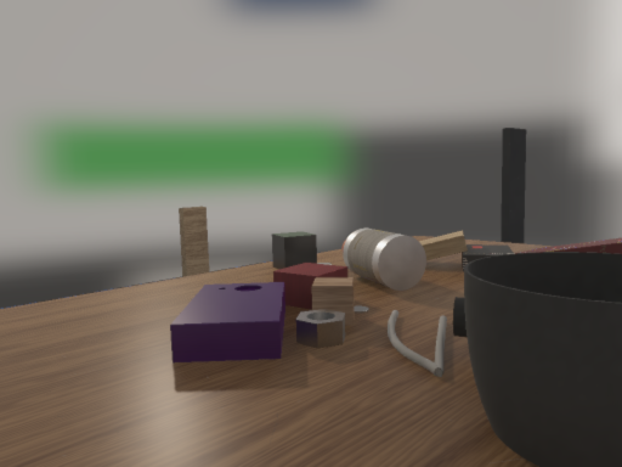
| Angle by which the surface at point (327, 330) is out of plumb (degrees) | 0° |
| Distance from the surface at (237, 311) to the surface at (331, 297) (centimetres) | 9 centimeters |
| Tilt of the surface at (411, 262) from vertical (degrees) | 0° |
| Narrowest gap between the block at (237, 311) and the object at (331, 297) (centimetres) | 3 centimeters |
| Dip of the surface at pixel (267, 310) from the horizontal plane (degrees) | 0° |
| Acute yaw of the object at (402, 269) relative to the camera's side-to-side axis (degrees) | 69° |
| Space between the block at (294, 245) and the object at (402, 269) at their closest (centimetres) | 4 centimeters |
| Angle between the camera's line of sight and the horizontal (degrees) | 7° |
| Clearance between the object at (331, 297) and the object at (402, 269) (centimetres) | 9 centimeters |
